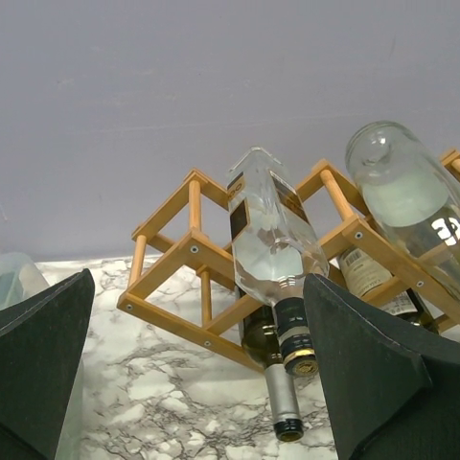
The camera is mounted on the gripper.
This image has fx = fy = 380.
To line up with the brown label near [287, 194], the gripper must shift right.
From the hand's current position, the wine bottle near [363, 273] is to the right.
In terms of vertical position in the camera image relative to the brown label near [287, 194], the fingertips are further down.
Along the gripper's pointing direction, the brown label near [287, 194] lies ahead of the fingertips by 7.8in.
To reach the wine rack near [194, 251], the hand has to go left.
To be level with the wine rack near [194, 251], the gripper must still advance 5.1in.
